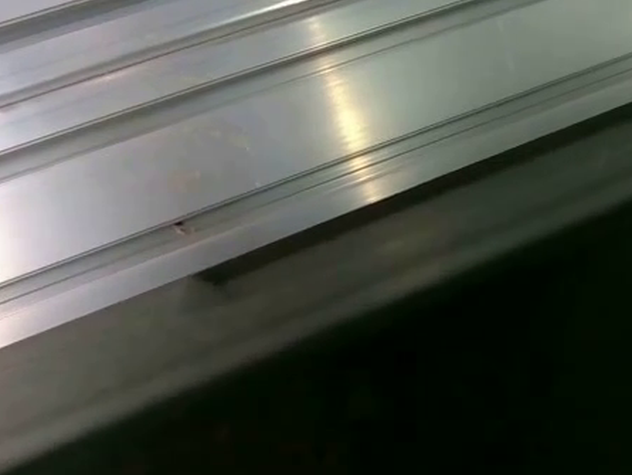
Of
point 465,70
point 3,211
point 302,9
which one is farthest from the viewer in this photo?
point 465,70

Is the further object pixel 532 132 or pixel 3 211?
pixel 532 132

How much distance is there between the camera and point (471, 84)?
0.22 m

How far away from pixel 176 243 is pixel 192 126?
0.136 ft

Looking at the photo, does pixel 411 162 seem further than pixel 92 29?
Yes

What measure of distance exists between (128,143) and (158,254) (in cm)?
4.0

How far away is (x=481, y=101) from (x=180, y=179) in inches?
4.72

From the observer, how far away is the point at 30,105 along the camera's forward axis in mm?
175

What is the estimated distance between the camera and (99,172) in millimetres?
185

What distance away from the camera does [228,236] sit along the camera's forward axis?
199 mm

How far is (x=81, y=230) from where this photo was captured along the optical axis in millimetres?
185

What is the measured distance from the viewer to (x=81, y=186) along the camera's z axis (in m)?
0.18

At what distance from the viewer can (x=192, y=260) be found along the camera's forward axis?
0.20 metres

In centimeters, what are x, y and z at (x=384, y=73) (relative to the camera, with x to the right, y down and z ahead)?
(2.6, -6.2, 21.1)

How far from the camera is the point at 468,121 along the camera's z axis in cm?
22.2

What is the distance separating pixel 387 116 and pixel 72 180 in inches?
4.55

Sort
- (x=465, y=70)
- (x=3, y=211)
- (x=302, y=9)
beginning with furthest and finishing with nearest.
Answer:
(x=465, y=70)
(x=302, y=9)
(x=3, y=211)

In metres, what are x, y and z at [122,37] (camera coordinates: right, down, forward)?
(-0.065, -0.067, 0.182)

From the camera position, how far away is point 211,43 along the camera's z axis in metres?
0.19

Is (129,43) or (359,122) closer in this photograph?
(129,43)

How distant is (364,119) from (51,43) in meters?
0.11

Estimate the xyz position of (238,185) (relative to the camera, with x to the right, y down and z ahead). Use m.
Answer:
(-0.028, -0.019, 0.199)
